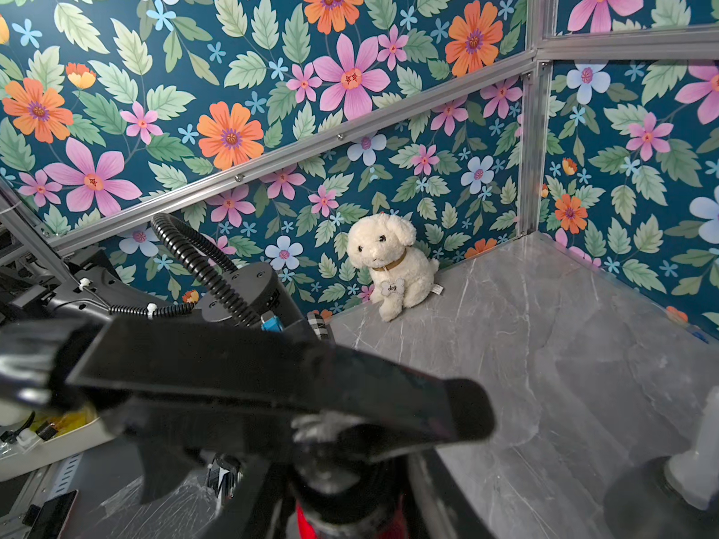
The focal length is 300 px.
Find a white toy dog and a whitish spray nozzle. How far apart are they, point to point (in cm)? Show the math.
White toy dog: at (383, 234), depth ~ 63.7 cm
Whitish spray nozzle: at (694, 466), depth ~ 25.6 cm
Difference in the image plane ~ 29.8 cm
Depth difference = 63.7 - 25.6 = 38.1 cm
Distance = sqrt(difference in the image plane**2 + depth difference**2) = sqrt(29.8**2 + 38.1**2) = 48.4 cm
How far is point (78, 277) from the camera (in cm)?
33.0
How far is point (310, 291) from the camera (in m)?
0.78
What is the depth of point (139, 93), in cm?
50.5
